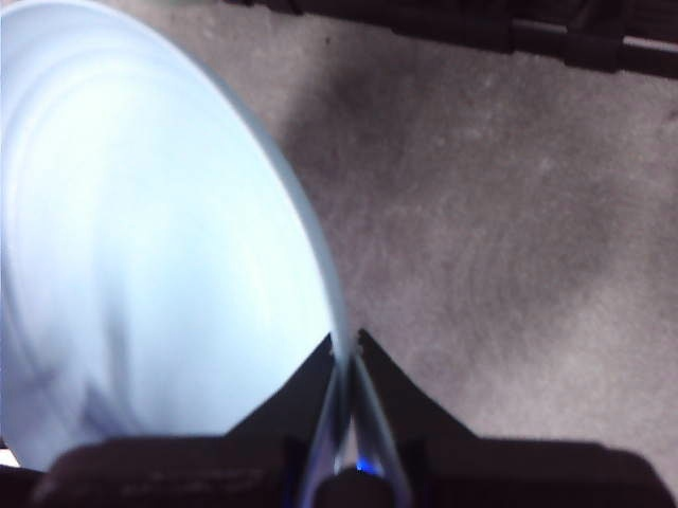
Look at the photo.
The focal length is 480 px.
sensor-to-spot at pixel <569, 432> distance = 22.8 centimeters.
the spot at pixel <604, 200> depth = 22.6 centimeters.
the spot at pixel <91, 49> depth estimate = 15.3 centimeters.
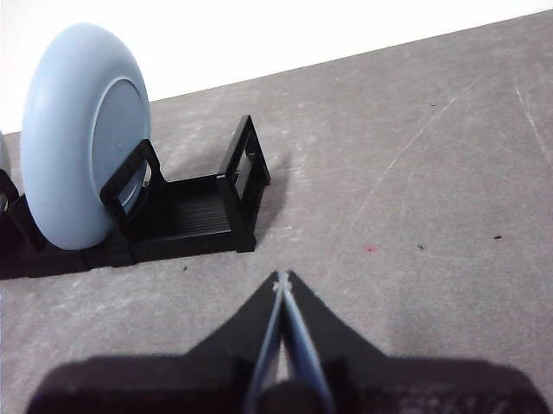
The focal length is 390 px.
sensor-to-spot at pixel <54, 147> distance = 27.0 centimeters.
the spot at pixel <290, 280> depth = 12.2 centimeters.
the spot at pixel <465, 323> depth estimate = 23.3 centimeters.
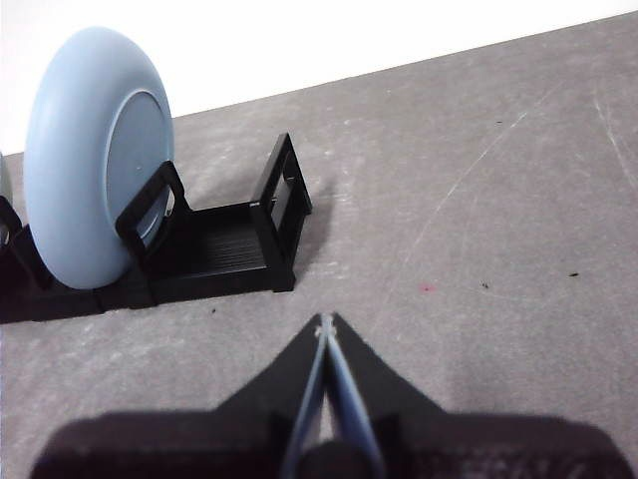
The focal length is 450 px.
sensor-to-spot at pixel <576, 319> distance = 25.4 centimeters.
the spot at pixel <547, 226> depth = 32.3 centimeters.
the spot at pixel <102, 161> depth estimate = 29.3 centimeters.
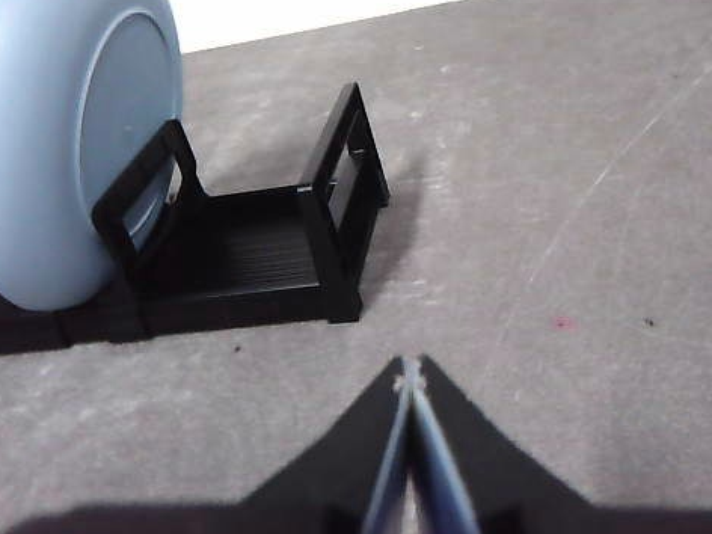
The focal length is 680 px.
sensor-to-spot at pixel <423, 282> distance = 35.0 centimeters.
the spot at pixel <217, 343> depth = 35.8 centimeters.
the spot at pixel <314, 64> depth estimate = 67.7 centimeters.
